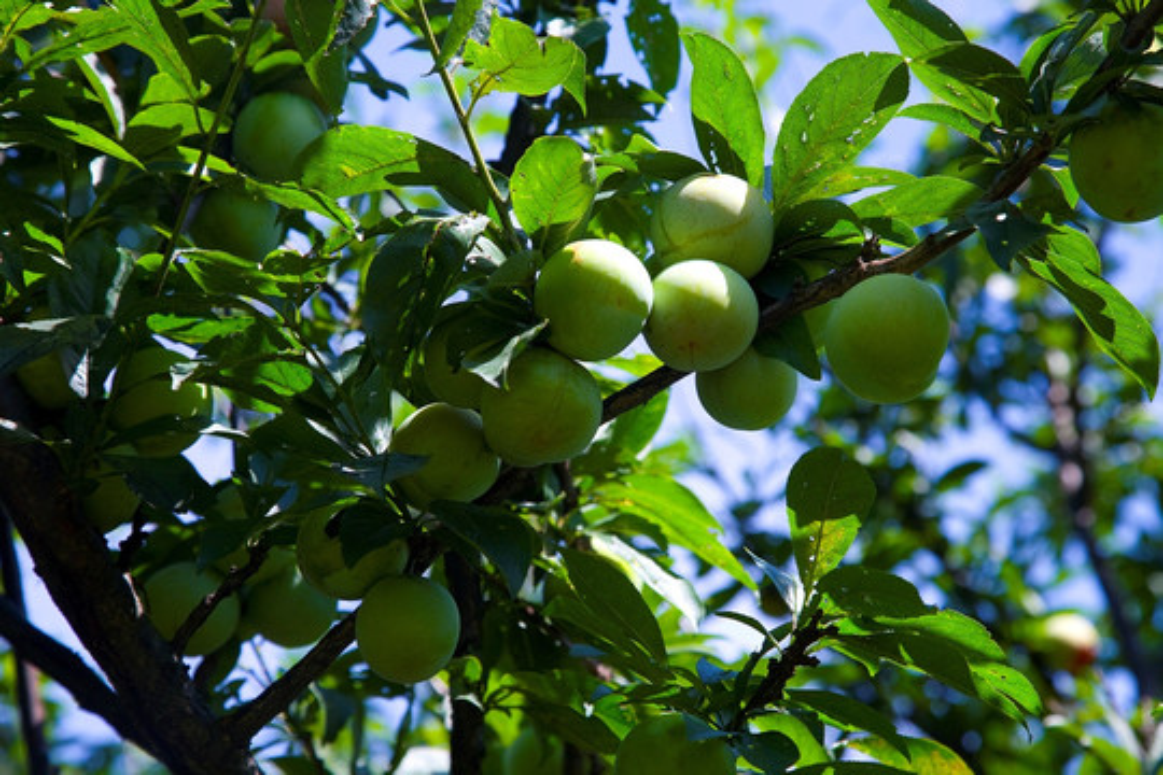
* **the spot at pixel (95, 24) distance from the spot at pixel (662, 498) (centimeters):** 29.8
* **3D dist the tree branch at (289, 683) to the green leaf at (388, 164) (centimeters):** 18.0
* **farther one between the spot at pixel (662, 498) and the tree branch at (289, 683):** spot at pixel (662, 498)
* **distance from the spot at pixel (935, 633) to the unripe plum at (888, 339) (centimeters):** 10.6
